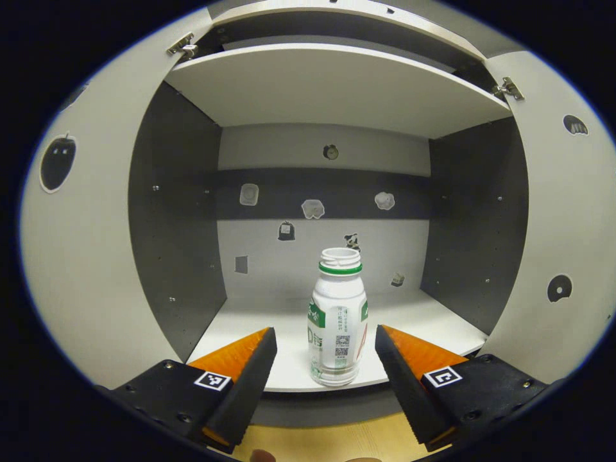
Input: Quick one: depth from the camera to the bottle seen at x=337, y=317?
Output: 0.165m
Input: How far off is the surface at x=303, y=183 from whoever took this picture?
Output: 0.411m
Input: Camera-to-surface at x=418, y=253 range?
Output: 0.460m
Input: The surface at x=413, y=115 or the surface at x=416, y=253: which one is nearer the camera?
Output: the surface at x=413, y=115
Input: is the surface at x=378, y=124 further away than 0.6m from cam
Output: no
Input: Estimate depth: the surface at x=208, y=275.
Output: 0.356m
